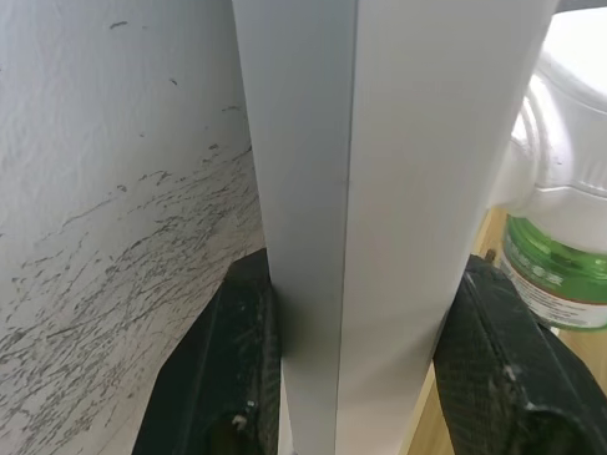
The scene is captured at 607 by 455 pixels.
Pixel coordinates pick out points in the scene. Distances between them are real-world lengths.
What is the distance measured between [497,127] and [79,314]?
0.08m

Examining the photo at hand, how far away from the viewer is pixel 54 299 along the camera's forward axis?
8.5cm

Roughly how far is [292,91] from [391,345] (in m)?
0.04

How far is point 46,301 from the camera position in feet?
0.27

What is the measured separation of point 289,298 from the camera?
75mm

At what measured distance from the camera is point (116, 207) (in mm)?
87

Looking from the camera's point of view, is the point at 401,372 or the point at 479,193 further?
the point at 401,372

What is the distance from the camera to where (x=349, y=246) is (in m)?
0.06

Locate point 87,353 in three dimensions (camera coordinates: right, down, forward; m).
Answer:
(-0.043, 0.025, 0.098)

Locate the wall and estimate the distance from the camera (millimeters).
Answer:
(50, 171), 73 millimeters

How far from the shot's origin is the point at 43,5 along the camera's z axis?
0.06 m

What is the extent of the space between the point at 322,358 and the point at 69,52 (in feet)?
0.20

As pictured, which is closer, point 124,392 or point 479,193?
point 479,193

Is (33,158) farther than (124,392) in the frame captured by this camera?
No

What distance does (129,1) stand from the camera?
72 mm

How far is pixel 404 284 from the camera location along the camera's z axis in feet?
0.23

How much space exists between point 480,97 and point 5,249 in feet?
0.23

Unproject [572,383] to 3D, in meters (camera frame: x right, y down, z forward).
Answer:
(0.034, 0.019, 0.061)
